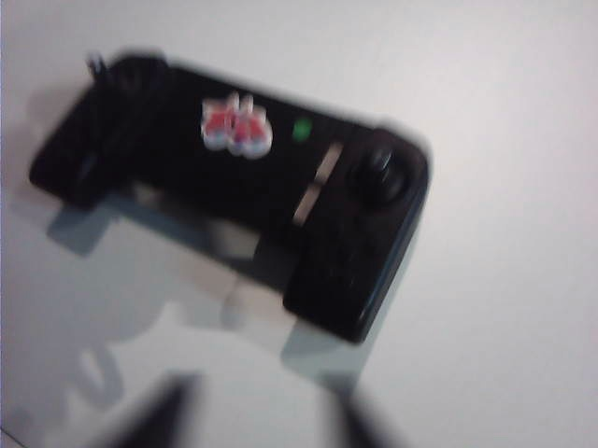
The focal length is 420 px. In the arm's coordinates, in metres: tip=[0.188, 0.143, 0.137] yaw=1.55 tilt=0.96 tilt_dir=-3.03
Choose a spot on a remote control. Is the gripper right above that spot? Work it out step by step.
Remote control: at (234, 187)
Where the gripper would land: (330, 396)
Gap right in the picture ≈ -0.047 m
Gap up in the picture ≈ 0.099 m
Picture right, in the arm's axes = (cos(yaw), sin(yaw)) = (cos(1.55), sin(1.55)) = (0.021, 1.000)
Picture up, in the arm's axes = (-sin(yaw), cos(yaw)) = (-1.000, 0.021)
Move = gap right * picture right + gap up * picture up = -0.047 * (0.021, 1.000) + 0.099 * (-1.000, 0.021) = (-0.100, -0.045) m
Target = tip + move = (0.188, 0.143) + (-0.100, -0.045) = (0.088, 0.098) m
Distance to move = sqrt((-0.100)^2 + (-0.045)^2) = 0.110 m
Lined up (within 0.02 m)? 0.110 >= 0.02, so no
